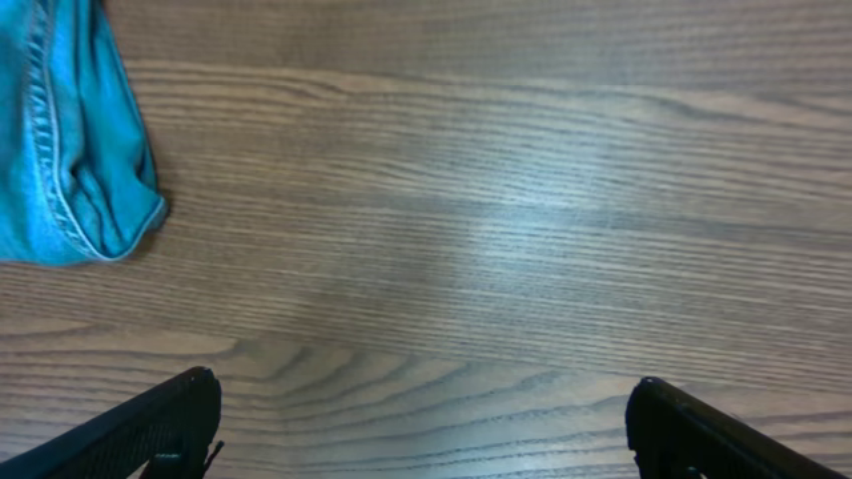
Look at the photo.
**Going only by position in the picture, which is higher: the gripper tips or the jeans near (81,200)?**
the jeans near (81,200)

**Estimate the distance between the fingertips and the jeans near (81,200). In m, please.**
0.223

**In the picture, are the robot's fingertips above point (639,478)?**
yes

